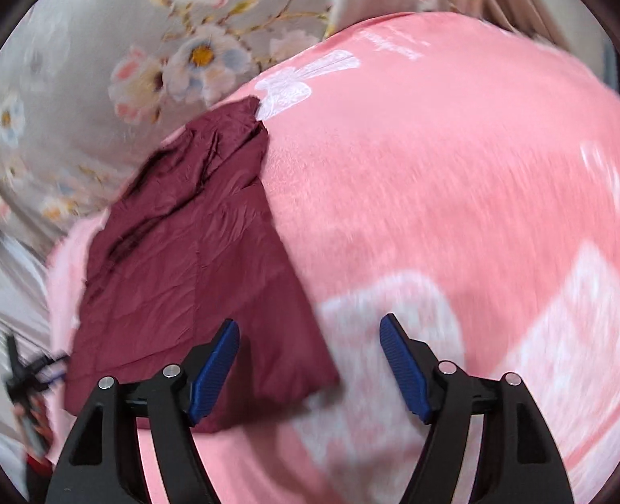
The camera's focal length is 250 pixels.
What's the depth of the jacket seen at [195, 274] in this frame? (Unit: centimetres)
Roughly 19.0 cm from the viewpoint.
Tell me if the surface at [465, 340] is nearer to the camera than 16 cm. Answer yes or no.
yes
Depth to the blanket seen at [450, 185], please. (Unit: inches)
The camera is 5.5 in from the blanket seen at [450, 185].
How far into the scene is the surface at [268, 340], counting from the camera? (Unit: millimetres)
That's 125 mm.
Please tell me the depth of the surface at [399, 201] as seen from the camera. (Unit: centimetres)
It's 15.1 cm away.
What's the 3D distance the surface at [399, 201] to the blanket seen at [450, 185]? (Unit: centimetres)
approx 3.7 cm
